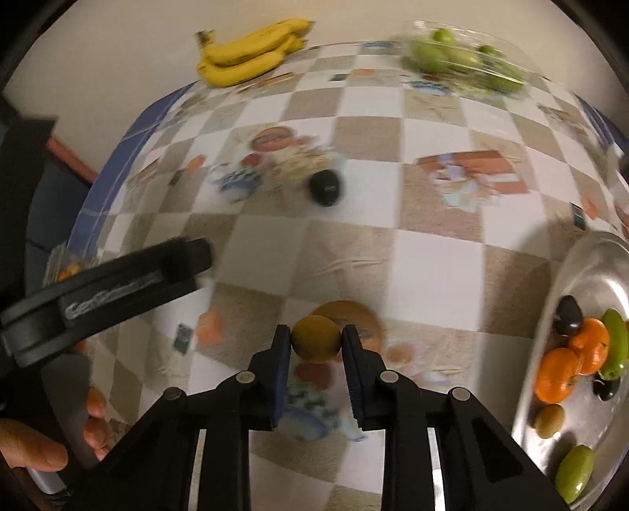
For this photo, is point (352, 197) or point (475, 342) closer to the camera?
point (475, 342)
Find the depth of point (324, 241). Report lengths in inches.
6.8
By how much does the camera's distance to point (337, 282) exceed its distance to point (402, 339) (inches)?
0.9
